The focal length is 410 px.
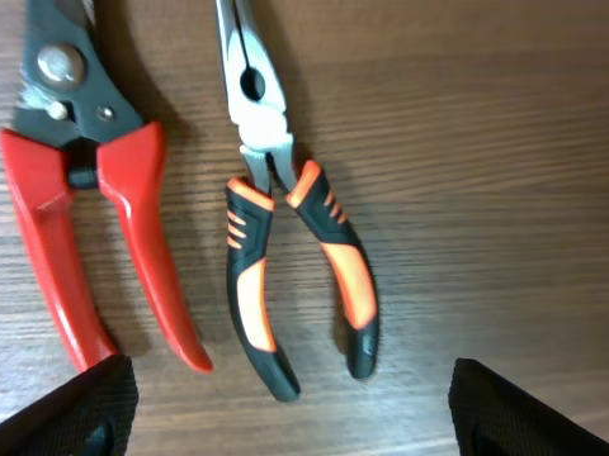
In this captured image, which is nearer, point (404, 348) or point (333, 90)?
point (333, 90)

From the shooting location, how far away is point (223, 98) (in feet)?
0.48

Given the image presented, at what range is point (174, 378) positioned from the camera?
171 millimetres

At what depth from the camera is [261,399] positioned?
18.0 cm

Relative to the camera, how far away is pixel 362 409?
0.19m

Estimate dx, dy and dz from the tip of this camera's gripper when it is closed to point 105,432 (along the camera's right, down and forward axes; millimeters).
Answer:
(-37, 6, -14)

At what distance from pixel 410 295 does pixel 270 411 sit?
8.0cm

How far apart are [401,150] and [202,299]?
3.88 inches

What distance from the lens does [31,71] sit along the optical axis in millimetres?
122

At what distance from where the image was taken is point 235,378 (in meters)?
0.18

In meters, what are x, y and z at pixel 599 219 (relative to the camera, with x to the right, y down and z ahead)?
(0.131, -0.004, 0.185)

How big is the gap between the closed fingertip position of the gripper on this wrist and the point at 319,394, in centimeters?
9.9

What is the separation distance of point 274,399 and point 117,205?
0.353 feet

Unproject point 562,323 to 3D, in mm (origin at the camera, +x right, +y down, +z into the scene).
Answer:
(122, 45, 197)

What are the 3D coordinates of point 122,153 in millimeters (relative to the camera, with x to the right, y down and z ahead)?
(-59, -24, 130)

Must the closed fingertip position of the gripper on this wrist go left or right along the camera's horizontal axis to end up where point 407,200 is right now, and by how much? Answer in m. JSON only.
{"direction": "right", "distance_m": 0.045}

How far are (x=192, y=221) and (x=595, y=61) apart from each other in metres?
0.17

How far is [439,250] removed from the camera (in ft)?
0.58

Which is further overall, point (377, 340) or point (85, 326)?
point (377, 340)

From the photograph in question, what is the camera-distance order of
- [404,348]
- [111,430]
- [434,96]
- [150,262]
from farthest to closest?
[404,348], [434,96], [150,262], [111,430]

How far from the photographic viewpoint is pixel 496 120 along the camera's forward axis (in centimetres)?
16.5

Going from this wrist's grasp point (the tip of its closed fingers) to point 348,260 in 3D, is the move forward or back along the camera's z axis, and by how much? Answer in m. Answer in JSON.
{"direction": "forward", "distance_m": 0.056}

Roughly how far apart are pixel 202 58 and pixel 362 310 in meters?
0.11

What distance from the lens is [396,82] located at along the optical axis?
6.09 inches

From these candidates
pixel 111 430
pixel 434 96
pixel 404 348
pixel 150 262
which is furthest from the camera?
pixel 404 348

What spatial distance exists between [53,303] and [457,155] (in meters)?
0.16
